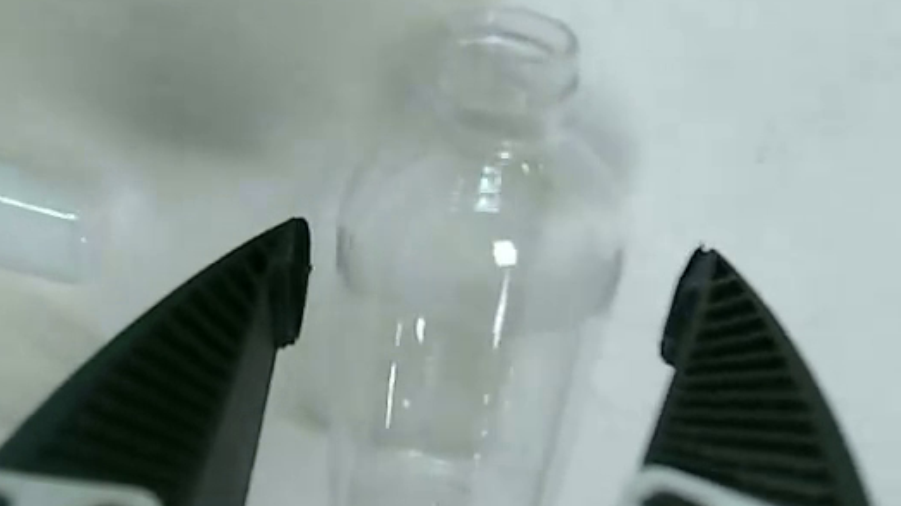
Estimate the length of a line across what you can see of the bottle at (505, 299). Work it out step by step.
Real size ≈ 5.0 cm
Endpoints: (343, 288), (609, 306)
Size in pixels = √((609 − 343)² + (306 − 288)²) = 267 px
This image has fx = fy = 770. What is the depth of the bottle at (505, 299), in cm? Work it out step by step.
Depth = focal length × real size ÷ size in pixels = 770 × 5.0 ÷ 267 = 14.4 cm
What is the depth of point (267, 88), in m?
0.134
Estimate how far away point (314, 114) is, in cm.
13.5
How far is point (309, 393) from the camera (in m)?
0.163
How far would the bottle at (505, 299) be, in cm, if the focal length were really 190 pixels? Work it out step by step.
Depth = focal length × real size ÷ size in pixels = 190 × 5.0 ÷ 267 = 3.6 cm
